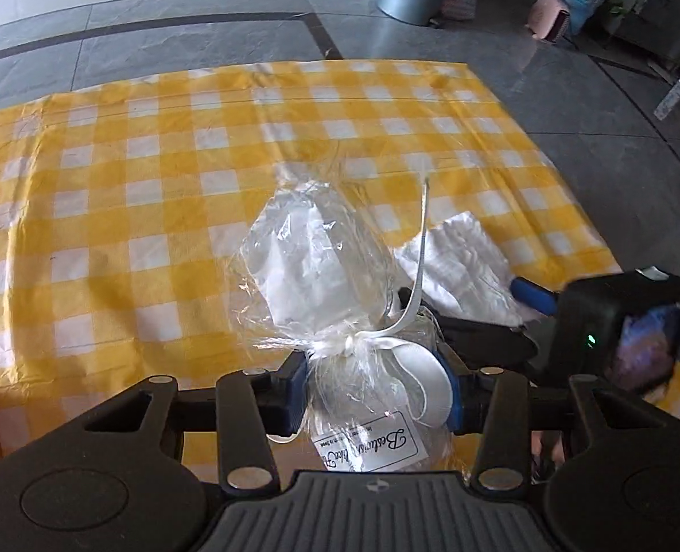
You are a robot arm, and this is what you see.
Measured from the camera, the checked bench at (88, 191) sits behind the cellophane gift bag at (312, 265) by 15 cm.
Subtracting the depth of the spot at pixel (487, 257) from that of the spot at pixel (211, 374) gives -7 cm.
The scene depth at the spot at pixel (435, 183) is 38 cm.
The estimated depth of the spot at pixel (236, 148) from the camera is 35 cm.
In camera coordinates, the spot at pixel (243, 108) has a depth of 38 cm.
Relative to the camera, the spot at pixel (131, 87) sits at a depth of 36 cm.
